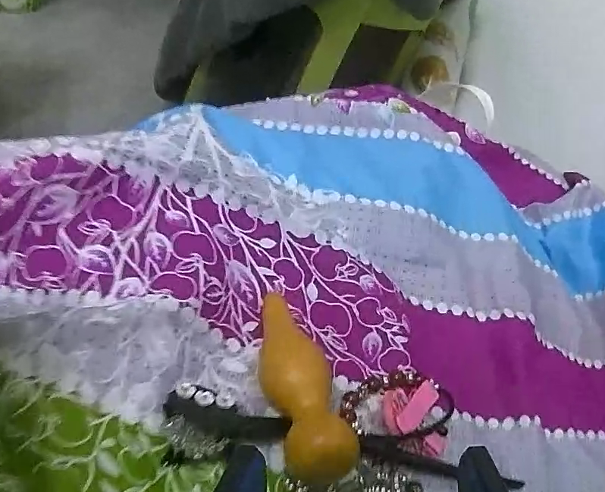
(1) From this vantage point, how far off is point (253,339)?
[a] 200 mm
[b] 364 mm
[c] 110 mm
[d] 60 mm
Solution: a
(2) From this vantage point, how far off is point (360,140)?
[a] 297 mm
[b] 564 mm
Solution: a
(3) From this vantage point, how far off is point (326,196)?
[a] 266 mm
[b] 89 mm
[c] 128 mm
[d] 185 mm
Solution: a
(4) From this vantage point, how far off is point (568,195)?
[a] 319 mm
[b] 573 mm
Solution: a
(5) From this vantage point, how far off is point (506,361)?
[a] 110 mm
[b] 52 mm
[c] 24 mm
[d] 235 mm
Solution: d
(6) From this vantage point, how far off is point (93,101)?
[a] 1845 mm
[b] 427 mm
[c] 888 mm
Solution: c
